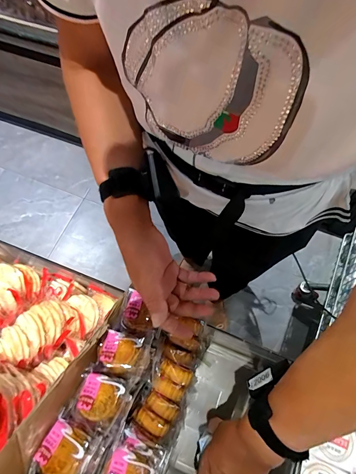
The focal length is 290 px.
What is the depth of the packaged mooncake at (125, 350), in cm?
40.7
